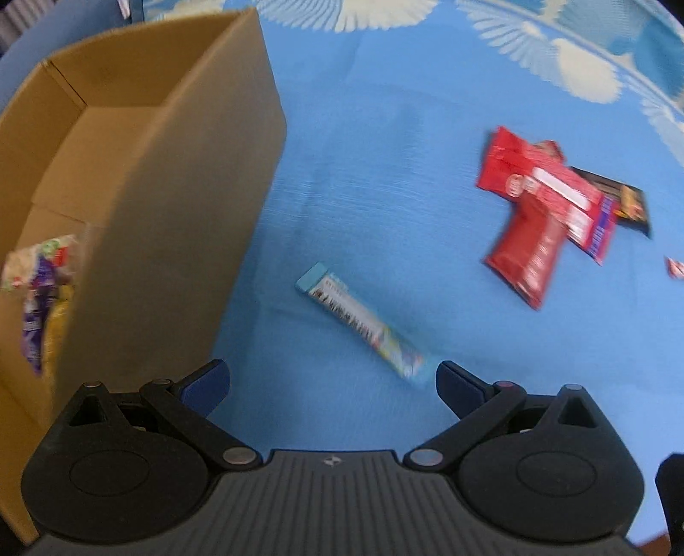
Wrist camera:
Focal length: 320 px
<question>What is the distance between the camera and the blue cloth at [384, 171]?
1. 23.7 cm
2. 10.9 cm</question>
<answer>1.</answer>
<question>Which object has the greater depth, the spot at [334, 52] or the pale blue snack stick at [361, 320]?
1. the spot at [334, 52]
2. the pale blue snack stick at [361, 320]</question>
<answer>1.</answer>
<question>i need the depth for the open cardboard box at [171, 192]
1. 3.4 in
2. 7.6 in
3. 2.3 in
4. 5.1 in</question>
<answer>4.</answer>
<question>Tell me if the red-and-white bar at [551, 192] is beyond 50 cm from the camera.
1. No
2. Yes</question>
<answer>1.</answer>
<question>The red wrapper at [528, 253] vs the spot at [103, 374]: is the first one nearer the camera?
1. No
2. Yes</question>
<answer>1.</answer>
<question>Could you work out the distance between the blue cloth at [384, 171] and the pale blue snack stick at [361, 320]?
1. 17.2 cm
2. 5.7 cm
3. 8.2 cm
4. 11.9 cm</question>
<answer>4.</answer>
